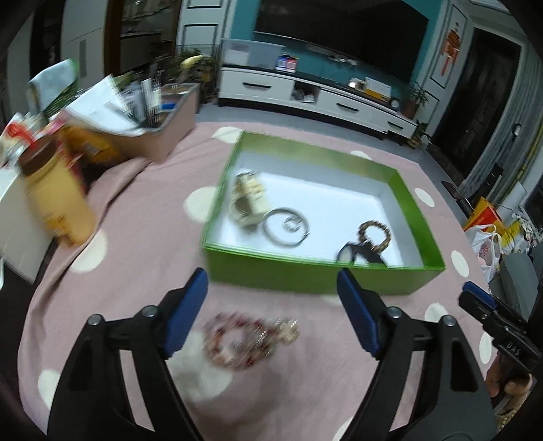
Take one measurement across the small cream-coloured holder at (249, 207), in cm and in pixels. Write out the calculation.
Actual size ≈ 6.2 cm
Edges: (241, 173), (254, 225)
Apparent size = √((254 − 241)² + (225 − 173)²) = 54 px
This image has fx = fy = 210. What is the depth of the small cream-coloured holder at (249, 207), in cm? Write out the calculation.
Depth = focal length × actual size / apparent size = 210 × 6.2 / 54 = 24.1 cm
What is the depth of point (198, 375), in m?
0.139
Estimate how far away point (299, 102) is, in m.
1.617
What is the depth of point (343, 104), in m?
1.613
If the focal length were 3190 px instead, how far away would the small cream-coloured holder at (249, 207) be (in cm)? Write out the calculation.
Depth = focal length × actual size / apparent size = 3190 × 6.2 / 54 = 366.3 cm
